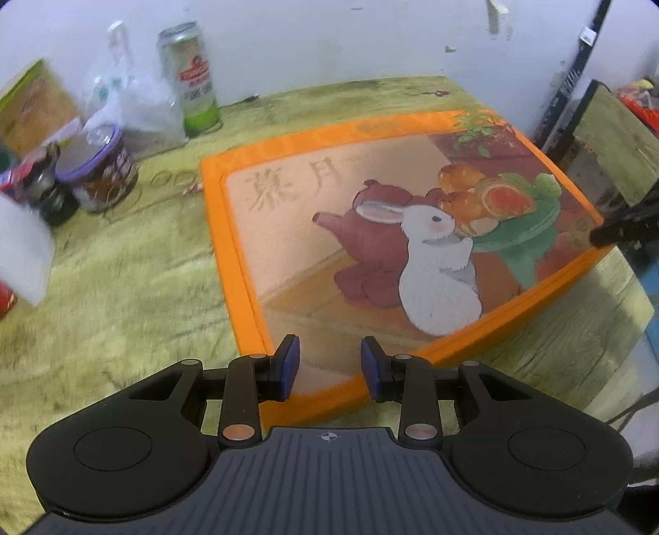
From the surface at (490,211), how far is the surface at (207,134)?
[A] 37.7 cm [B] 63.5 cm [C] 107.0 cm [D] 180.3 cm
A
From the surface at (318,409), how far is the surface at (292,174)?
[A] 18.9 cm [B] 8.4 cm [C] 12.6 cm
A
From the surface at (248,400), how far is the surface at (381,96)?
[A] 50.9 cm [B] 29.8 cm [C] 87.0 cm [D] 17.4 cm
A
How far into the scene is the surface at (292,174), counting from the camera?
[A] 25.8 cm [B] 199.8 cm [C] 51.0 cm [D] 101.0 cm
A
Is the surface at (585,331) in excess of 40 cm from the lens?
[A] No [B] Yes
A
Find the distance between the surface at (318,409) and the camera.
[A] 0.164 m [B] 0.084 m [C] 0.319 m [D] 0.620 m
A
